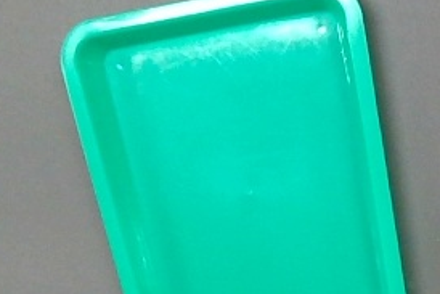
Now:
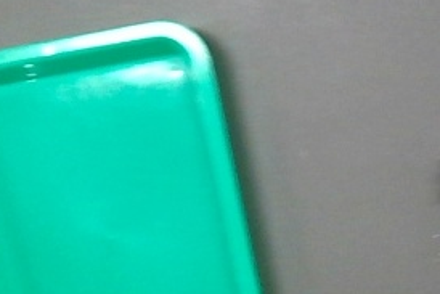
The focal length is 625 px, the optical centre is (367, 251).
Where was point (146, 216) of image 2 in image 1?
[286, 172]
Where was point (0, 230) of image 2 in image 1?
[142, 185]
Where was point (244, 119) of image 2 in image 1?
[388, 76]
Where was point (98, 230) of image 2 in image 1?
[238, 186]
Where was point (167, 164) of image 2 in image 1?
[309, 121]
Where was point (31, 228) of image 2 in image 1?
[172, 184]
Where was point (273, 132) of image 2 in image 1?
[417, 89]
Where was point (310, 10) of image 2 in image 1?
out of view
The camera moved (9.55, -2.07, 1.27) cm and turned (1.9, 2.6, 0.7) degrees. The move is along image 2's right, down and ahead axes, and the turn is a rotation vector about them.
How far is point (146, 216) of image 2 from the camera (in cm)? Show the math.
Same point in image 1: (286, 172)
Lens distortion: small
Without the rotation = (286, 172) rotated by (-1.9, -2.6, -0.7) degrees = (256, 194)
Disparity in x = 256 - 146 = 110 px
Pixels from centre = 256 - 367 = -111 px
Depth = (focal length · move right - pixels from centre · move ahead) / disparity = (625 · 9.55 - (-111) · 1.27) / 110 = (5968.75 - (-140.97)) / 110 = 6109.72 / 110 = 55.5 cm
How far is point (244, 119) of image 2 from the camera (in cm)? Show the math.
Same point in image 1: (388, 76)
Lens distortion: small
Without the rotation = (388, 76) rotated by (-1.9, -2.6, -0.7) degrees = (358, 98)
Disparity in x = 358 - 244 = 114 px
Pixels from centre = 358 - 367 = -9 px
Depth = (focal length · move right - pixels from centre · move ahead) / disparity = (625 · 9.55 - (-9) · 1.27) / 114 = (5968.75 - (-11.43)) / 114 = 5980.18 / 114 = 52.5 cm
